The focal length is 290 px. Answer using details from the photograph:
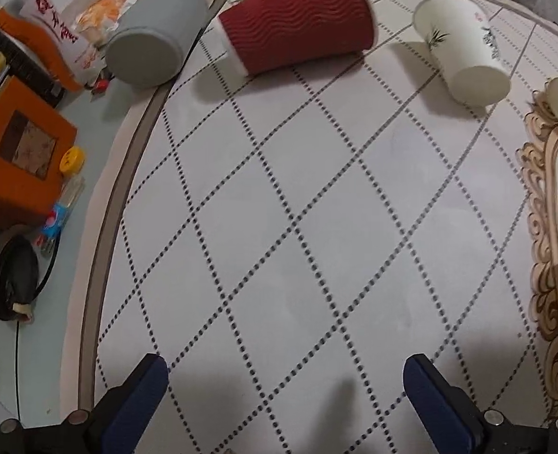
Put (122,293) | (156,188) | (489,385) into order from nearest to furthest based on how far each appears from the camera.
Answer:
(489,385) → (122,293) → (156,188)

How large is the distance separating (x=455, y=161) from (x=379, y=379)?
0.503 feet

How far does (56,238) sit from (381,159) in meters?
0.289

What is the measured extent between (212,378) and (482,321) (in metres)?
0.171

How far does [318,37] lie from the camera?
7.03 inches

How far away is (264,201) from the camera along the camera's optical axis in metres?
0.186

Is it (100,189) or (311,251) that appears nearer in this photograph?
(311,251)

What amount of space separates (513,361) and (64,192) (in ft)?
1.296

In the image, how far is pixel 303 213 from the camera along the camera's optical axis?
0.179 m

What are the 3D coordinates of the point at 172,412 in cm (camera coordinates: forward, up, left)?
(15.1, -11.8, 7.2)

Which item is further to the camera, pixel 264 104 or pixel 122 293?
pixel 264 104

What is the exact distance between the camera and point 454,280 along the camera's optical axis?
0.149m

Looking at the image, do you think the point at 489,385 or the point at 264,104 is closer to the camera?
the point at 489,385

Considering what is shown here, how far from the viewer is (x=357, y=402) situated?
0.137 m

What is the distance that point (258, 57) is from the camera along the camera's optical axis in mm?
191

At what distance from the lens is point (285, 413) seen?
14.1cm

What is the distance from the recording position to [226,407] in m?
0.148

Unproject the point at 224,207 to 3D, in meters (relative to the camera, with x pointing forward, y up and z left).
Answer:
(0.190, 0.013, 0.036)

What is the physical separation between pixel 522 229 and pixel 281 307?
0.177m

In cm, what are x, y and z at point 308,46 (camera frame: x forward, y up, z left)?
(18.7, 13.7, -2.1)

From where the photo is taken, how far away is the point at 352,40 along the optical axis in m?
0.180

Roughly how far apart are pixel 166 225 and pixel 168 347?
0.084 meters

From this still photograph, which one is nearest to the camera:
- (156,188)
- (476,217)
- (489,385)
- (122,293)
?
(489,385)
